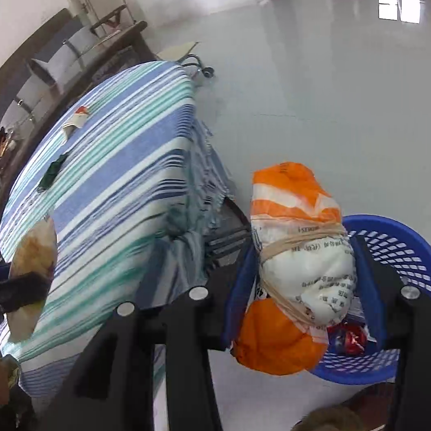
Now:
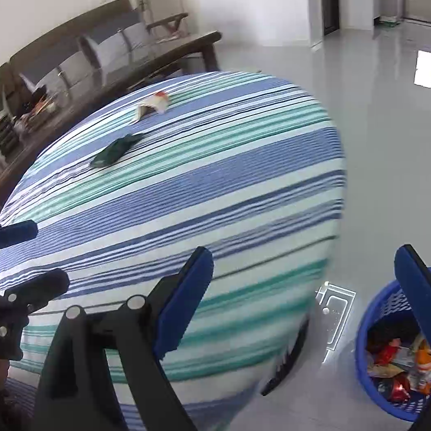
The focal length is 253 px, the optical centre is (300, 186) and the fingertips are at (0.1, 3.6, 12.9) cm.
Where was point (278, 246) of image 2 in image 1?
[117, 232]
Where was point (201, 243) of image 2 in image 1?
[85, 236]
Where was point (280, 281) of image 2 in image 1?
[114, 261]
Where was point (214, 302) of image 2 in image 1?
[84, 282]
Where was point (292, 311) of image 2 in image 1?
[119, 283]
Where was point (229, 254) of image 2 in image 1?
[95, 243]
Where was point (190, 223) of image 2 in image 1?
[82, 222]
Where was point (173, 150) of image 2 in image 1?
[81, 163]
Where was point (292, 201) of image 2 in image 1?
[133, 190]
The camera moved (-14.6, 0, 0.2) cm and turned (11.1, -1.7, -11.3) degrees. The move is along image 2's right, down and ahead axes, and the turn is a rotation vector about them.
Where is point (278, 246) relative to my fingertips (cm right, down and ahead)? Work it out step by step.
Same point in image 1: (117, 232)
Lens distortion: too large to triangulate
Depth by eye ~ 16.9 cm
Right of the camera = (x - centre x) * depth / focal length = (278 - 300) * 16.9 / 253 = -1.5 cm
Down from the camera = (y - centre y) * depth / focal length = (246 - 186) * 16.9 / 253 = 4.0 cm
Offset = (right, down, depth) - fingertips = (-1.5, 4.0, 16.9) - (0.1, 3.6, 12.9) = (-1.6, 0.4, 4.0) cm
Between the fingers? no
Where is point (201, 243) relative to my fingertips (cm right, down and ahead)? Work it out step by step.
Same point in image 1: (85, 236)
Lens distortion: too large to triangulate
Depth by eye ~ 17.4 cm
Right of the camera ~ -7.4 cm
Down from the camera ~ 4.3 cm
Offset = (right, down, depth) - fingertips = (-7.4, 4.3, 17.4) - (0.1, 3.6, 12.9) = (-7.5, 0.7, 4.5) cm
Between the fingers? no
